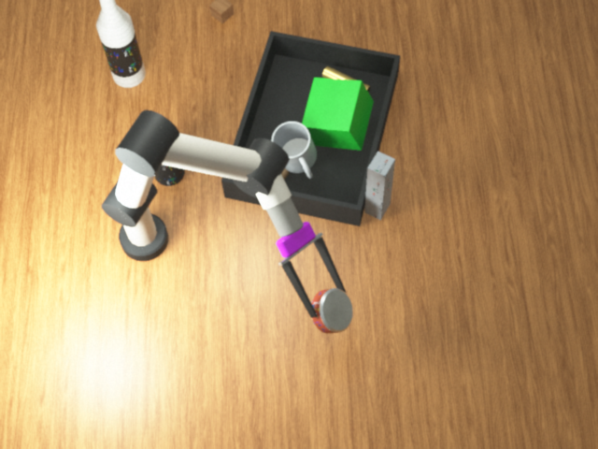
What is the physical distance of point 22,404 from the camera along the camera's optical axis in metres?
1.99

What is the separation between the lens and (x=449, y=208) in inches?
85.10

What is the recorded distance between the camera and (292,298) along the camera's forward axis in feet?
6.81

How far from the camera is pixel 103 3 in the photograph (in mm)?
2094

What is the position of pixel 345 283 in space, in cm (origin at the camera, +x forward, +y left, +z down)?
(208.9, -9.6, 12.3)

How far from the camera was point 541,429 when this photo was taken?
1.94 meters

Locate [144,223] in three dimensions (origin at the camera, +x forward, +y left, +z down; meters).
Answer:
(2.025, 0.310, -0.003)

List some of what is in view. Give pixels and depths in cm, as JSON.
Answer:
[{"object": "can", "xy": [332, 311], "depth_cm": 191.7}, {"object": "mug", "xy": [296, 146], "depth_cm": 218.9}]

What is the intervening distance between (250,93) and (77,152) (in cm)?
41.0

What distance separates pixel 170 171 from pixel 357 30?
585 millimetres

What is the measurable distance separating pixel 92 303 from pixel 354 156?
64.6 cm

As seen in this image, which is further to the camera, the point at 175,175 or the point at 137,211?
the point at 175,175

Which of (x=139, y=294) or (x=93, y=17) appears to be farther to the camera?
(x=93, y=17)

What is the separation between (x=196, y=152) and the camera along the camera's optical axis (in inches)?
68.69

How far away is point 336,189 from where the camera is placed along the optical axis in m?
2.19

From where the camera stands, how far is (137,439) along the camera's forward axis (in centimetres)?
195.3

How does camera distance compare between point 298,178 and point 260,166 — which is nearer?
point 260,166

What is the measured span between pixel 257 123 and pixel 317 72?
0.19 m
